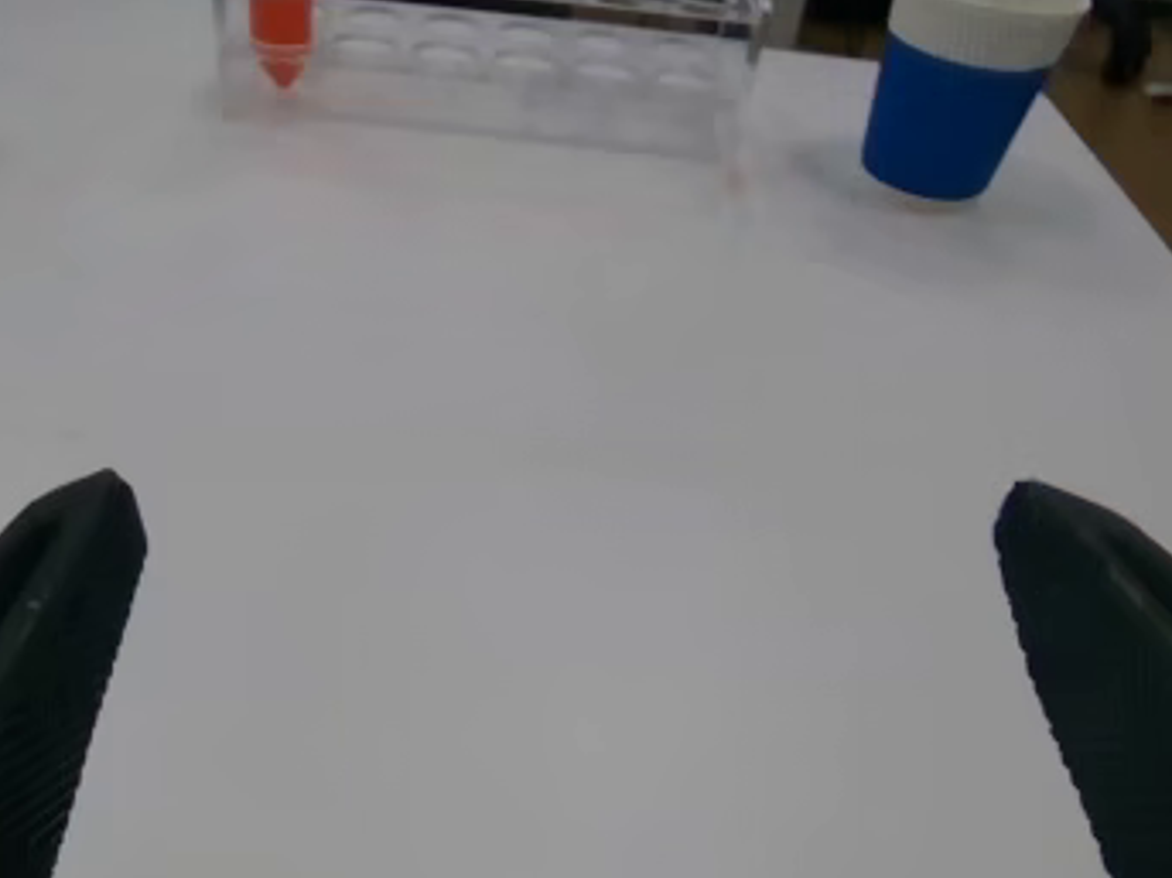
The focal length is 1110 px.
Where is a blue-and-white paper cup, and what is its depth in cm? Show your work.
Location: (985, 22)
Edge pixels: (884, 62), (1038, 92)
Apparent size = sqrt((1038 - 884)^2 + (92 - 62)^2) = 157 px
Physical size ≈ 6.4 cm
Depth = focal length * physical size / apparent size = 1110 * 6.4 / 157 = 45.2 cm
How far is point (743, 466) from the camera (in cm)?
35.6
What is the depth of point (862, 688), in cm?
29.2
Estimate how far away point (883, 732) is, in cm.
28.2
